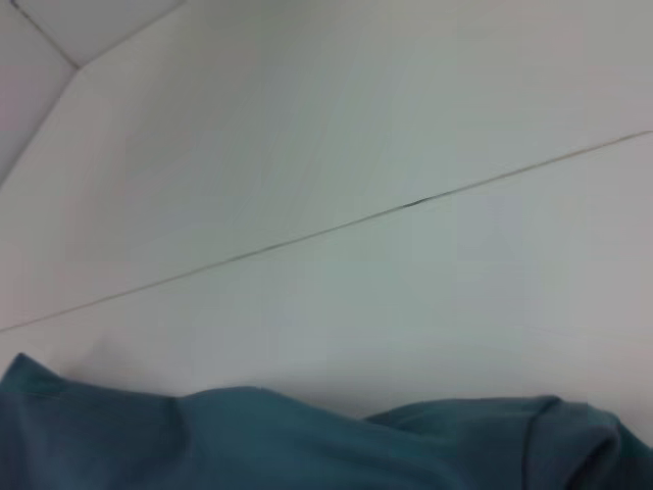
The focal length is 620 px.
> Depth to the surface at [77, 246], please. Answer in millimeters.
595mm
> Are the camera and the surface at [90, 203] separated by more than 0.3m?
Yes
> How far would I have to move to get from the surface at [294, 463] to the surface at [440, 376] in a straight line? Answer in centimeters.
7.6cm
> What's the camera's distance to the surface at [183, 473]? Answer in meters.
0.317m
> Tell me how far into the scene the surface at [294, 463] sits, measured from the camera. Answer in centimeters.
27.9cm
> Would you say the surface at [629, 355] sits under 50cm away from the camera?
Yes
